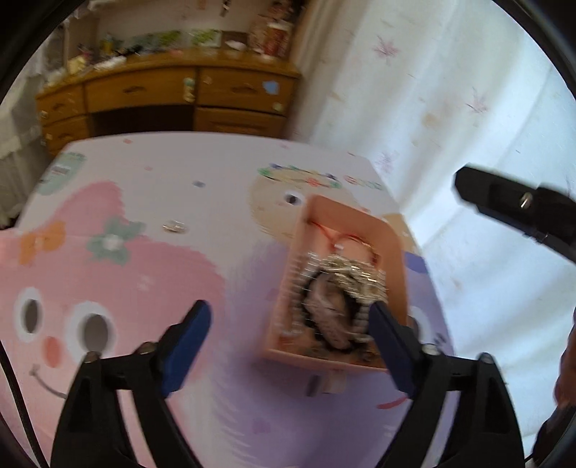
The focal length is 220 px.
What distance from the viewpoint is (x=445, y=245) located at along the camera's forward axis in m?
0.265

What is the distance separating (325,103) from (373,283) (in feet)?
1.417

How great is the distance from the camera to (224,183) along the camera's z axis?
28.6 cm

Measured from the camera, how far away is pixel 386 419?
15.9cm

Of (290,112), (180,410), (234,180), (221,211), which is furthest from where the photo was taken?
(290,112)

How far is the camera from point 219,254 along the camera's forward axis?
224 millimetres

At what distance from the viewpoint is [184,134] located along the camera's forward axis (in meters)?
0.333

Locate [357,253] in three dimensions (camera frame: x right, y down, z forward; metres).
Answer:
(0.090, 0.012, 0.270)

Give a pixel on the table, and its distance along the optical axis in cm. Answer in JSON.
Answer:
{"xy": [162, 173], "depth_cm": 26.7}

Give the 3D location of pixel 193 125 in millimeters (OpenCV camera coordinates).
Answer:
(-354, -449, 700)

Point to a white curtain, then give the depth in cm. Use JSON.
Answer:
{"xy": [432, 108], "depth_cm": 24.1}

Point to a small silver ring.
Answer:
(175, 227)

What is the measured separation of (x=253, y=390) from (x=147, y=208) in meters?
0.231

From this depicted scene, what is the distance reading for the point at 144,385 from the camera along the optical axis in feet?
0.158

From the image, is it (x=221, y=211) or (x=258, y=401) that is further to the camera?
(x=221, y=211)

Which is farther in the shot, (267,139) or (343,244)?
(267,139)

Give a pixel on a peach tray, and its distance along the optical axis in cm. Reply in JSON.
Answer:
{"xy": [392, 252], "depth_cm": 24.9}

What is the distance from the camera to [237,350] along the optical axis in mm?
175

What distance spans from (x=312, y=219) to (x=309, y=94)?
50.3 centimetres

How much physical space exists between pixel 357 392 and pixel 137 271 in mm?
251

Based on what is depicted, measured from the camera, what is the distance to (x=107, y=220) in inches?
8.03
